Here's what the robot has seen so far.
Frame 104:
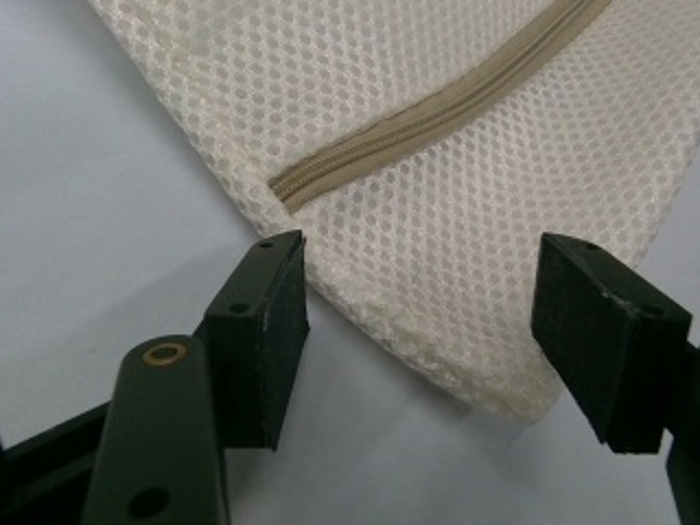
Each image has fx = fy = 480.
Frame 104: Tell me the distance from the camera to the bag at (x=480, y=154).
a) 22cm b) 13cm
b) 13cm
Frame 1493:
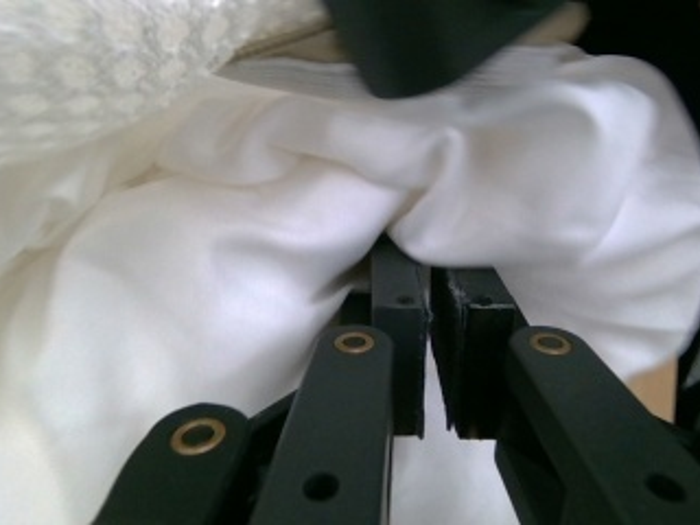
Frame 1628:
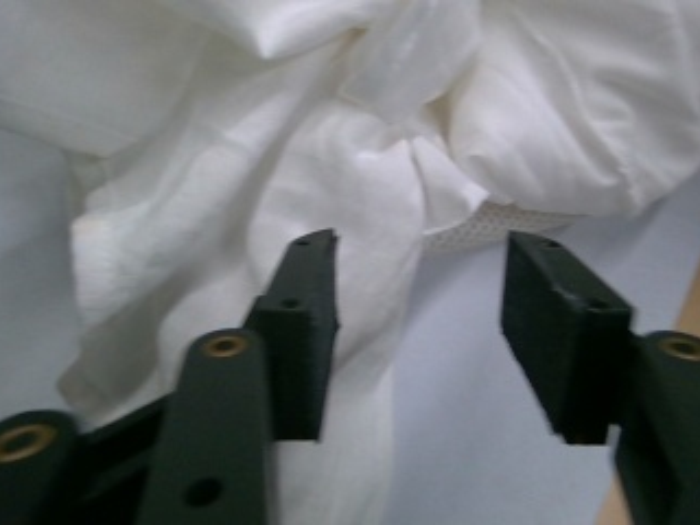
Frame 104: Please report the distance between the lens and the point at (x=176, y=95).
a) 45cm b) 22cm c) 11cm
c) 11cm
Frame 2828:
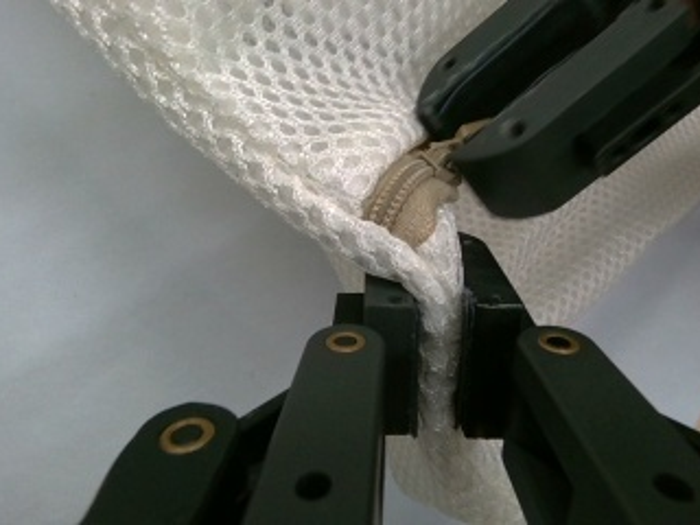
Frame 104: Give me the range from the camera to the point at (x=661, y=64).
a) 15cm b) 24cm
a) 15cm
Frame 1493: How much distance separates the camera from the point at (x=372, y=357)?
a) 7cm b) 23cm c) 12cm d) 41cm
a) 7cm
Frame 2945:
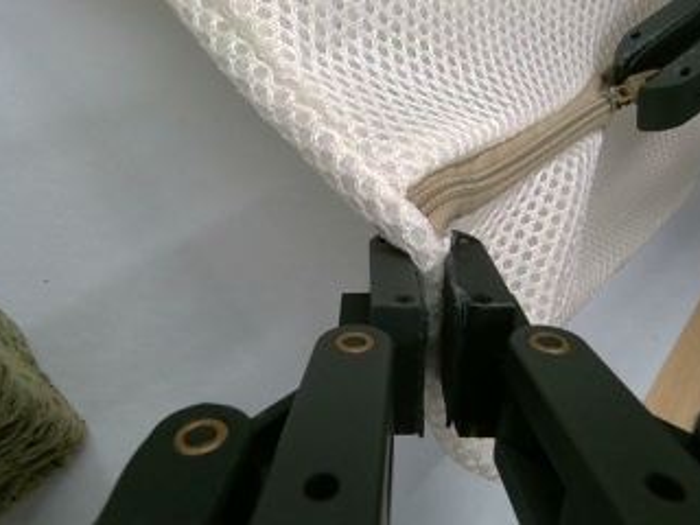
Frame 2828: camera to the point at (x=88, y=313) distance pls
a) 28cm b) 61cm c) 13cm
c) 13cm
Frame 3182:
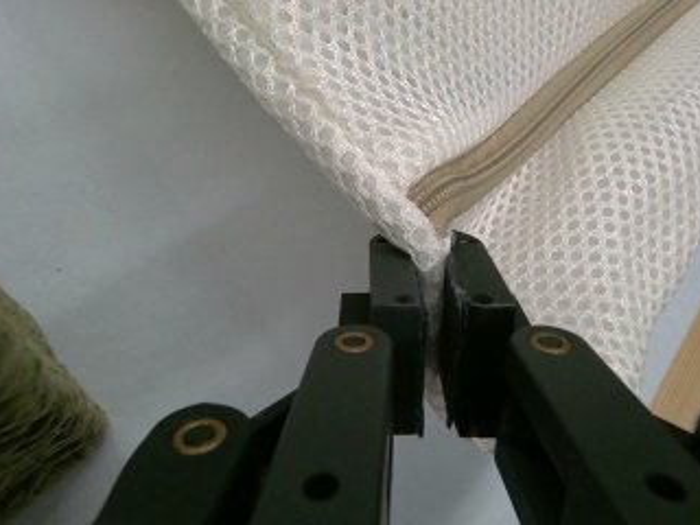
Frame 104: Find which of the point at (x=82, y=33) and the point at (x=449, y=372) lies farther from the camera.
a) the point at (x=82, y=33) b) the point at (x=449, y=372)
a) the point at (x=82, y=33)
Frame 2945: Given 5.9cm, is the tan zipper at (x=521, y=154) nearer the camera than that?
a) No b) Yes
a) No
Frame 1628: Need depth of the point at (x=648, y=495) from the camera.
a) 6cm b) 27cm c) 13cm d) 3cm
a) 6cm
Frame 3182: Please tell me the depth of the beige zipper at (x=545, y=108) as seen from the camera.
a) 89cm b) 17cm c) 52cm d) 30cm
b) 17cm
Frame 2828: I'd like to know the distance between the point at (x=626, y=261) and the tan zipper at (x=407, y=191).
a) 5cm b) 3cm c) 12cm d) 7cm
c) 12cm
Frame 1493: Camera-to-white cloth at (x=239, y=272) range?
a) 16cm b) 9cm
b) 9cm
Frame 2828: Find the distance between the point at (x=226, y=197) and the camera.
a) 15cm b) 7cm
a) 15cm
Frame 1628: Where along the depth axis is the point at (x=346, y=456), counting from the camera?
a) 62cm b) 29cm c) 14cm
c) 14cm
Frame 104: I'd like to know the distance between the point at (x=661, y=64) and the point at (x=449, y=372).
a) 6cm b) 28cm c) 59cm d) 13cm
d) 13cm
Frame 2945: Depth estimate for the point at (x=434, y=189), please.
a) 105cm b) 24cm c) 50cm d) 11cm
d) 11cm
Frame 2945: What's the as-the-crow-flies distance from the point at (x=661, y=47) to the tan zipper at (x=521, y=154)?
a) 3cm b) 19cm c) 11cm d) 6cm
d) 6cm
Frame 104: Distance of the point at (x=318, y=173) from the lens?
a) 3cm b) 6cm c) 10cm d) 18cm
c) 10cm
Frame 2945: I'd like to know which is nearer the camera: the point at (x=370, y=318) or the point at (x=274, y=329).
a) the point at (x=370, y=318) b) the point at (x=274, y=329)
a) the point at (x=370, y=318)
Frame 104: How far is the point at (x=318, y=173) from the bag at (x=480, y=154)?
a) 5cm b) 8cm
a) 5cm
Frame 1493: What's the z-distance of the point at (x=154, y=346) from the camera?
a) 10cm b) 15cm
a) 10cm
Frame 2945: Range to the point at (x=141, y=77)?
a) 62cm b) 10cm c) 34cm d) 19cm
d) 19cm
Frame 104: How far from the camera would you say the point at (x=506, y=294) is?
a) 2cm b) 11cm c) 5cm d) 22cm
b) 11cm
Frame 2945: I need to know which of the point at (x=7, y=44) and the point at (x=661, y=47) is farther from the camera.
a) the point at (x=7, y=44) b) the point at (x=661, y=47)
a) the point at (x=7, y=44)
